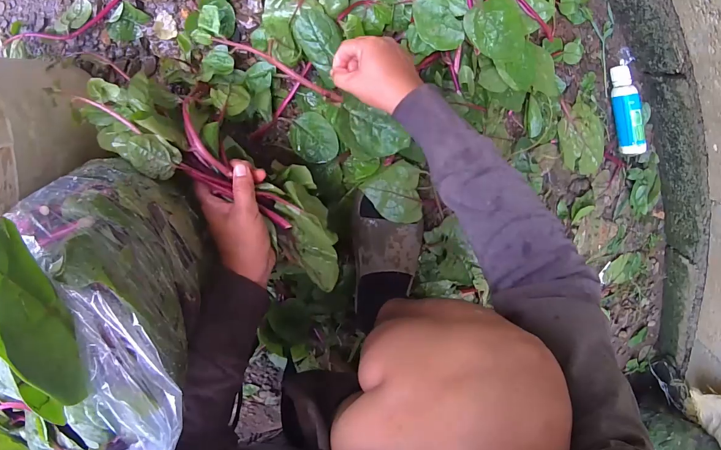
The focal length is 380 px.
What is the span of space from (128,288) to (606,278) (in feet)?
2.783

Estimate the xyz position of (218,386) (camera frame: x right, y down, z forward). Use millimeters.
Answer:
(-127, 159, 320)

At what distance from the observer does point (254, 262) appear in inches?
13.93

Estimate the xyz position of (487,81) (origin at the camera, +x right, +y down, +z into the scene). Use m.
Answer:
(0.194, -0.198, 0.498)

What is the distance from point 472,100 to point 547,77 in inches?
5.78

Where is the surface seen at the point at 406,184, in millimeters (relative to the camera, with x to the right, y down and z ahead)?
(66, -57, 534)

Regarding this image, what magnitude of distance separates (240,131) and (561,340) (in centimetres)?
47.9

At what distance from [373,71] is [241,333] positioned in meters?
0.301

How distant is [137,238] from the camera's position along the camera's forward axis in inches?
8.91

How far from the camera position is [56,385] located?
0.423 ft

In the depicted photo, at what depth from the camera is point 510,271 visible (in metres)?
0.335

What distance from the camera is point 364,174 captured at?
20.80 inches

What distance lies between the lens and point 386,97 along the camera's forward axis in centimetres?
36.7

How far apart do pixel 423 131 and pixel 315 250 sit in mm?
185

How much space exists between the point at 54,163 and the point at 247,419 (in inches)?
26.52

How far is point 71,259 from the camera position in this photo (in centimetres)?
16.1

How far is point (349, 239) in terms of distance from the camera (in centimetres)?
58.3

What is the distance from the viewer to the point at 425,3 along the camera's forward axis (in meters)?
0.411
